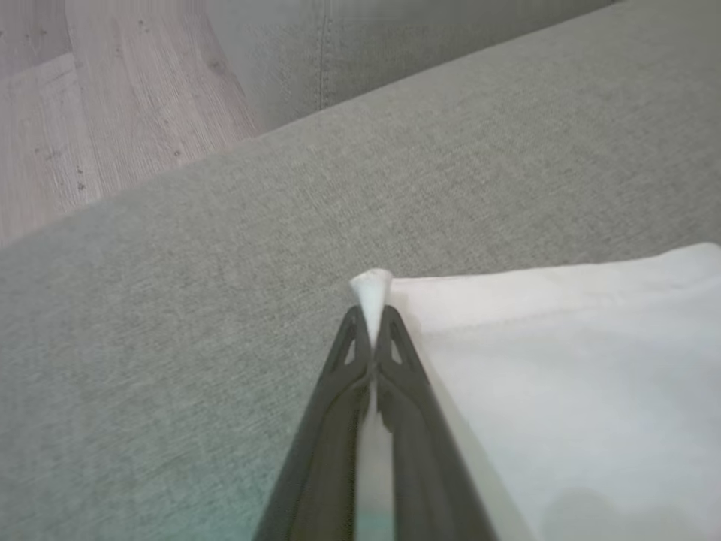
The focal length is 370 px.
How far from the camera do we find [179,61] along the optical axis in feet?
2.262

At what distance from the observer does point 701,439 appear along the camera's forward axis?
88mm

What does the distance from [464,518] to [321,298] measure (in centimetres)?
7.9

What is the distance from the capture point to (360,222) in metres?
0.132

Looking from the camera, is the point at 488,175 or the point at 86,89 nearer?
the point at 488,175

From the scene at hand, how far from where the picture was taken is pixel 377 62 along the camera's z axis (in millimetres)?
270

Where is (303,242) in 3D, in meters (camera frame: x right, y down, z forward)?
(-0.020, -0.010, 0.130)

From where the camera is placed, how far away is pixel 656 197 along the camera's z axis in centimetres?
12.3

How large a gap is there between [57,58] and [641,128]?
963 mm

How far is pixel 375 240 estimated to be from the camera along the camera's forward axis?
0.417 feet

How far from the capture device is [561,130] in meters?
0.142

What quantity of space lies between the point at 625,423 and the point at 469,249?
0.066 m

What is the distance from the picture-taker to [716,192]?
0.399 feet

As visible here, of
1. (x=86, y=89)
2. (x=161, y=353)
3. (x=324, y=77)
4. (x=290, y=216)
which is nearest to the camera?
(x=161, y=353)

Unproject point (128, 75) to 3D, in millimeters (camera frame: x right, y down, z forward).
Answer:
(-424, -358, 682)

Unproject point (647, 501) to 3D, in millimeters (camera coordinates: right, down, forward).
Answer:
(71, 57, 83)

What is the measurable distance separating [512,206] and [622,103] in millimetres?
73

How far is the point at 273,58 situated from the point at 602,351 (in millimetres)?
305

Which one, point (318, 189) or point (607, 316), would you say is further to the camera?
point (318, 189)

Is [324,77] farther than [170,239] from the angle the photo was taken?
Yes

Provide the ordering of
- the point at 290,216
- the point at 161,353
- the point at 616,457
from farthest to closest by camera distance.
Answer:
the point at 290,216 > the point at 161,353 > the point at 616,457

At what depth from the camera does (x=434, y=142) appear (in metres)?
0.146

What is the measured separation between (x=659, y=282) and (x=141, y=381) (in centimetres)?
16.4
